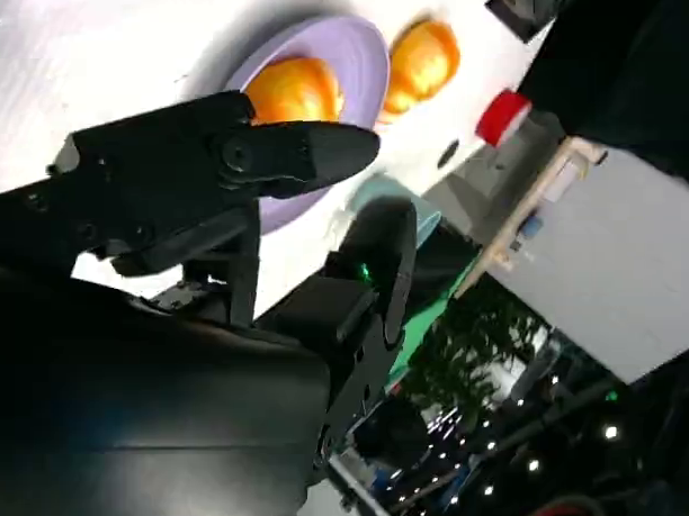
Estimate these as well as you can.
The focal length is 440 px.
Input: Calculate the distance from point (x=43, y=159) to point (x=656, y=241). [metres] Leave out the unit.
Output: 2.30
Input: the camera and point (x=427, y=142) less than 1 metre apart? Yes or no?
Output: Yes.
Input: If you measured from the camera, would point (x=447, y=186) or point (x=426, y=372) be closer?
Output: point (x=447, y=186)
